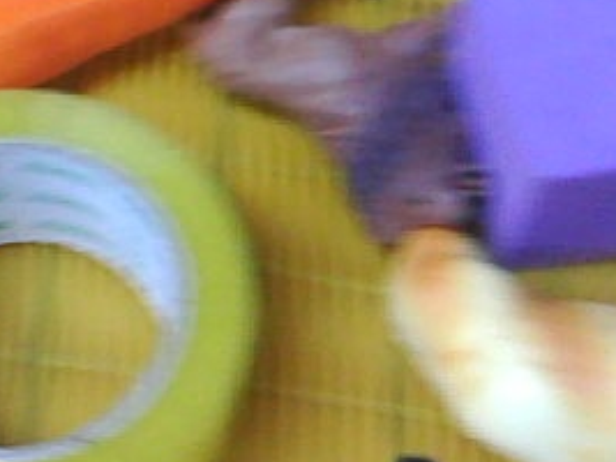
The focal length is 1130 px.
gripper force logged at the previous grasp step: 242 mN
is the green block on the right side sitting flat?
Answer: The block on the right is purple, not green.
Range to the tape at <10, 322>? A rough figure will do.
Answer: 30 cm
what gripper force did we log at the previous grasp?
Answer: It was logged as 242 mN.
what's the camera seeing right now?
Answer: A blurry close-up of a tabletop with a yellowish ribbed surface, holding a roll of tape, a purple block, an orange object and some soft-looking pale and greyish-purple items.
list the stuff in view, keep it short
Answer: tape roll, purple block, orange object, greyish-purple item, cream-and-orange item
